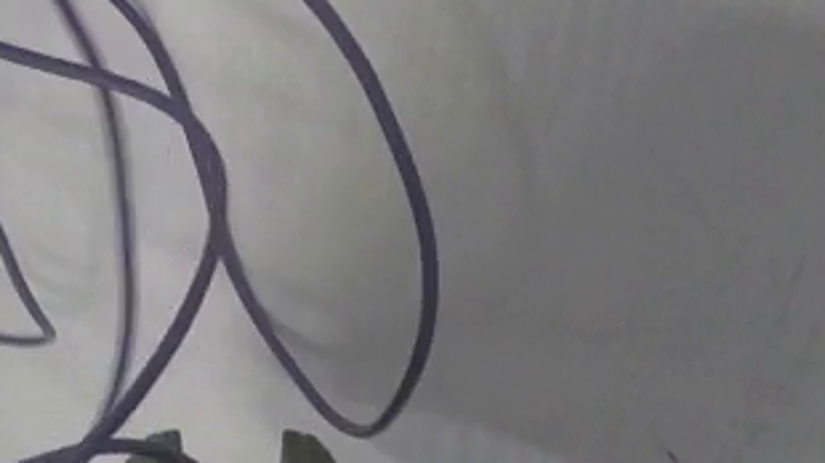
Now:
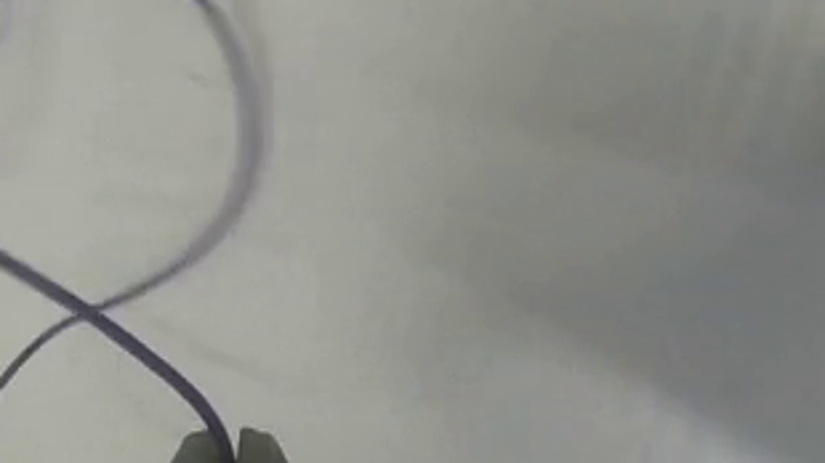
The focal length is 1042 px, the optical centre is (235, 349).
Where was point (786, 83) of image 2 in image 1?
out of view
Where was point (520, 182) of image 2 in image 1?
out of view
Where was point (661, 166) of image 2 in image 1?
out of view
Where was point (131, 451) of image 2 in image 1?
out of view
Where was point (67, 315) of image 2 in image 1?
out of view
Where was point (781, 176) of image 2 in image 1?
out of view
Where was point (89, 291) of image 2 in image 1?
out of view
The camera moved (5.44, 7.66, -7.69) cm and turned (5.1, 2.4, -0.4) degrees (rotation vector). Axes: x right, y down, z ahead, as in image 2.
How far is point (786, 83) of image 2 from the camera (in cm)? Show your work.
Match in image 1: out of view, so can't triangulate
Depth by eye ≈ 14.6 cm
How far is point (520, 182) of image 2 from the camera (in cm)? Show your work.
Match in image 1: out of view, so can't triangulate
Depth by eye ≈ 17.3 cm
